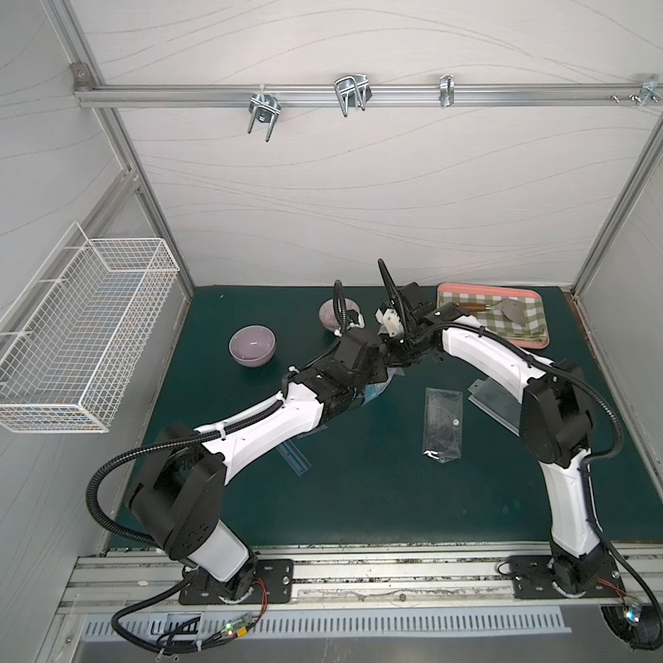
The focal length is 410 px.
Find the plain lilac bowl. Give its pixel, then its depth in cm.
(253, 345), 107.5 cm
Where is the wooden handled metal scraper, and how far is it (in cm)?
(513, 310), 117.5 cm
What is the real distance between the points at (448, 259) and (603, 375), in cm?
52.0
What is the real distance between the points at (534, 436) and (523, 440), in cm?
3.2
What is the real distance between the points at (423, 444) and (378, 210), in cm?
61.3
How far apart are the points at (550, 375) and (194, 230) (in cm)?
95.8
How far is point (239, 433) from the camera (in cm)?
49.1
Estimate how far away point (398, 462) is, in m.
0.91
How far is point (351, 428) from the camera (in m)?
0.95
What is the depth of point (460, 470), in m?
0.91
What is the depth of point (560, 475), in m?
0.58
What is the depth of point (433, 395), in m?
1.00
